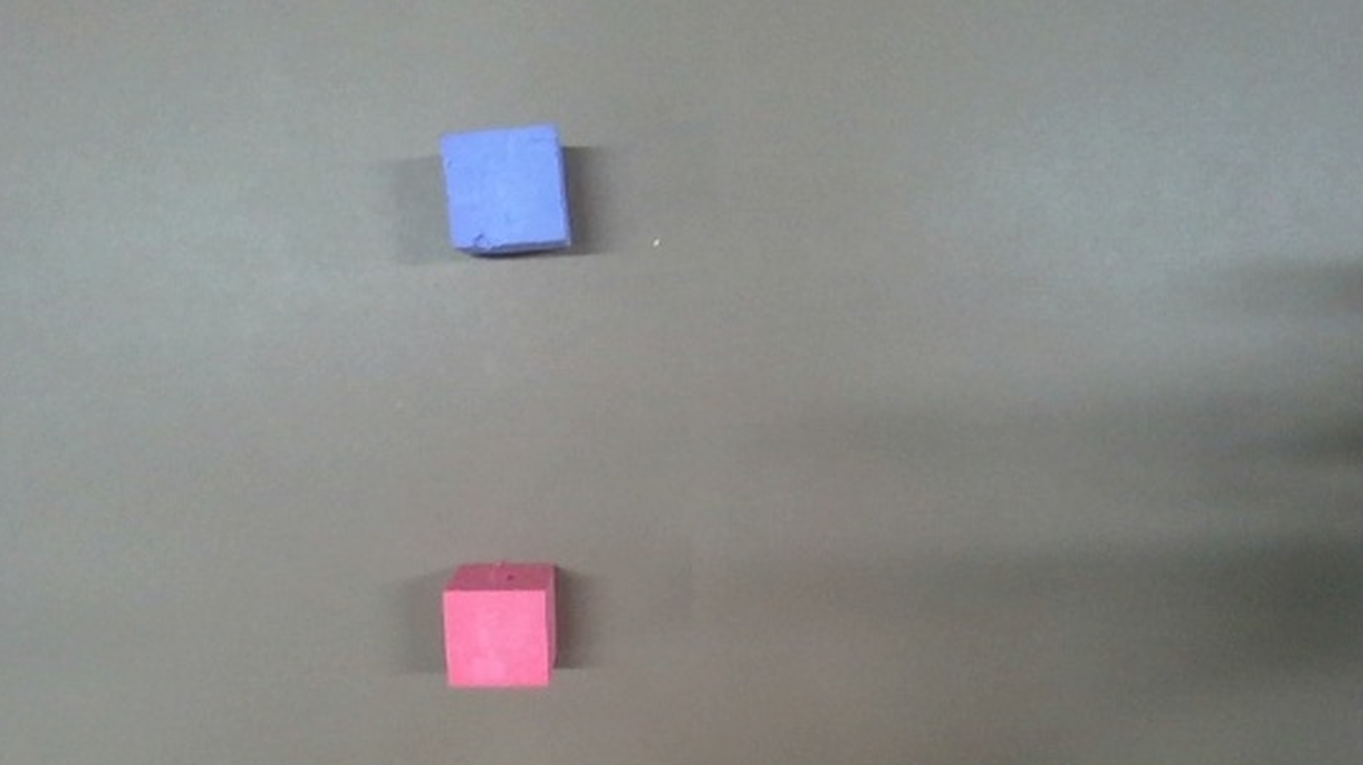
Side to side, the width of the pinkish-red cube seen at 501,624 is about 0.066 m.
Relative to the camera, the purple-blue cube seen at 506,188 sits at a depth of 0.517 m.
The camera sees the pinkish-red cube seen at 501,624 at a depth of 0.568 m.
